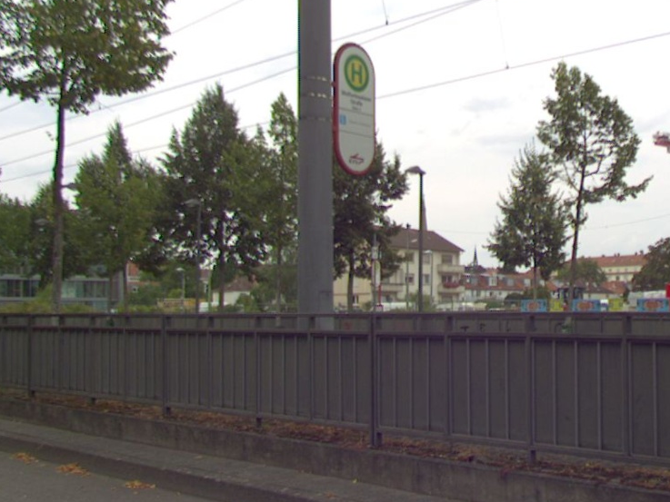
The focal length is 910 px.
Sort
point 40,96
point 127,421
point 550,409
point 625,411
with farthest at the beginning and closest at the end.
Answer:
point 40,96, point 127,421, point 550,409, point 625,411

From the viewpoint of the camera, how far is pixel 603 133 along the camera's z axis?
19.1 meters

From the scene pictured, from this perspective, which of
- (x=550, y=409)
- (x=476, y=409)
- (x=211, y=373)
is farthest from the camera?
(x=211, y=373)

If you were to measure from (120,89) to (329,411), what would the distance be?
5.55 metres

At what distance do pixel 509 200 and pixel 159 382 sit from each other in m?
28.1

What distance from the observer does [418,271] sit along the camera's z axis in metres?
23.1

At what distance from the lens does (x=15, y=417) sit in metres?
10.8

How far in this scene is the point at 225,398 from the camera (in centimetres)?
803

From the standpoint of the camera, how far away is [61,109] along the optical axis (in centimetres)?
1174

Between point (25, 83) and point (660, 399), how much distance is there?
844 centimetres

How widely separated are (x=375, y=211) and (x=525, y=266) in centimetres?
889

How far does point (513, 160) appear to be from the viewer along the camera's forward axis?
34561 millimetres

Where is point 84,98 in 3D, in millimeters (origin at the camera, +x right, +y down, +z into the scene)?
(-2778, -1665, 10723)

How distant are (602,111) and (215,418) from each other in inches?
529

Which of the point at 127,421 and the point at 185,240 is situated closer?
the point at 127,421

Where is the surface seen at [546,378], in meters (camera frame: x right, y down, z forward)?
(1.31, 0.77, 5.48)

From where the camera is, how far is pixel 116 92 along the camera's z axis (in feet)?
36.7

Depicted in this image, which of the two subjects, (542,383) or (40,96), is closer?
(542,383)

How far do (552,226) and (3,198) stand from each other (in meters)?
24.8

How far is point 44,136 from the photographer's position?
11.7 metres

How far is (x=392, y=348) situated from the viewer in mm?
6524

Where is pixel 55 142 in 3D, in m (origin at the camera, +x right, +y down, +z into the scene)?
(-3.39, -1.29, 11.73)

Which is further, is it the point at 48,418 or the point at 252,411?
the point at 48,418
